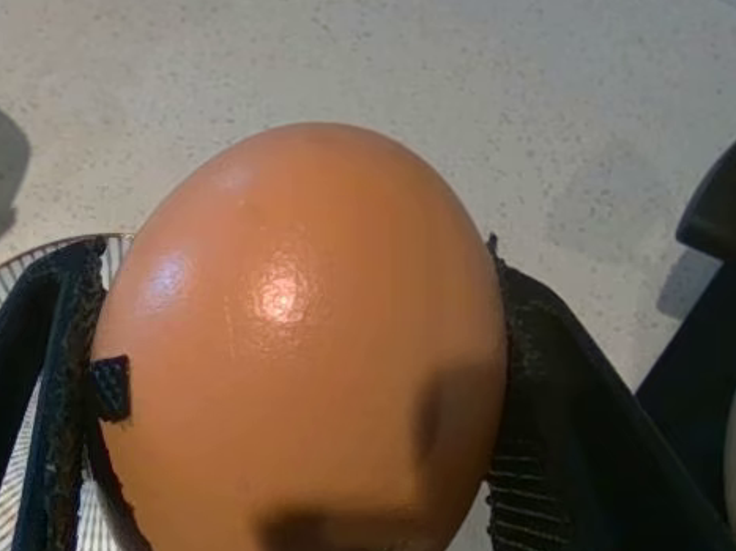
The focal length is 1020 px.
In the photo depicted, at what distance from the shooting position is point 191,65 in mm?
577

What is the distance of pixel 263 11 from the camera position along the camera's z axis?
1.976 feet

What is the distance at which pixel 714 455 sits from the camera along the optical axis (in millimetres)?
482

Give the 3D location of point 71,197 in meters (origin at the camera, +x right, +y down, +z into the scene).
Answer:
(-0.158, -0.042, 0.525)

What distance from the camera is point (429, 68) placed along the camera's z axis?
1.949ft

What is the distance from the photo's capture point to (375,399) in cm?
9.7

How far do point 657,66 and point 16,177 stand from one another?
0.361 meters

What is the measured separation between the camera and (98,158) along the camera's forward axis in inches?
21.25

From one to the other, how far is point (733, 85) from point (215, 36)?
289 millimetres

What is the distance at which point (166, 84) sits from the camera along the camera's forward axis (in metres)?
0.569

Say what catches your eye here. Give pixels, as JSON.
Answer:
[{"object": "egg", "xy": [300, 381]}]

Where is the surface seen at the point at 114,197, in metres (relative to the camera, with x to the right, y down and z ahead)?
(-0.135, -0.042, 0.528)

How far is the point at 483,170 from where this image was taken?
0.563 meters
